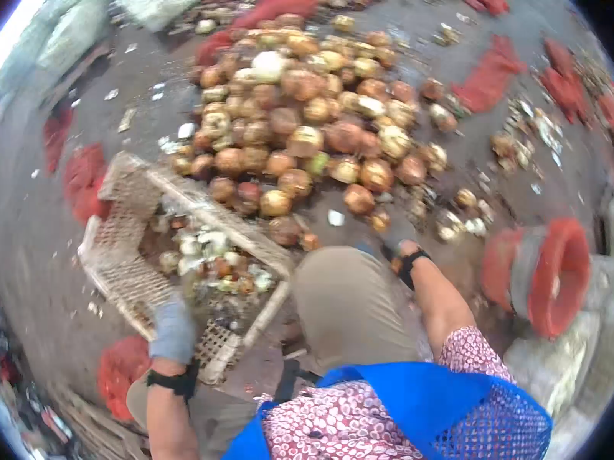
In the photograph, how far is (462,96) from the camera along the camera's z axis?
0.629 metres

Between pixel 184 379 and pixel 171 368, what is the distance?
0.071m

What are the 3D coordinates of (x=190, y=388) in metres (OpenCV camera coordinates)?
(-0.201, 0.282, 0.307)

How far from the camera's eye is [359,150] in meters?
0.595

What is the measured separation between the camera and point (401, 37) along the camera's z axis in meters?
0.628

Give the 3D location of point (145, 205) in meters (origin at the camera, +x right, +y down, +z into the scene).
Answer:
(-0.508, -0.078, 0.615)

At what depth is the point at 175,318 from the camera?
29.1cm

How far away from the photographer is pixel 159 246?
672 mm

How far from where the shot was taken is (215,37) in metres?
0.655

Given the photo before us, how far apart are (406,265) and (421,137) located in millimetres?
422

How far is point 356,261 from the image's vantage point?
262mm

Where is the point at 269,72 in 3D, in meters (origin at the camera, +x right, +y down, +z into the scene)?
(-0.092, -0.402, 0.495)

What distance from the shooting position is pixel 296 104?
55.4 centimetres

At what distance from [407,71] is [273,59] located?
510 mm

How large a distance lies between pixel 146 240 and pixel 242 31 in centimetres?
85.4

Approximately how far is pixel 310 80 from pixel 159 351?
2.092 feet

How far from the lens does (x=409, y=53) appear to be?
646mm

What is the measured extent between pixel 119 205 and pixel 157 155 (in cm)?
30.5
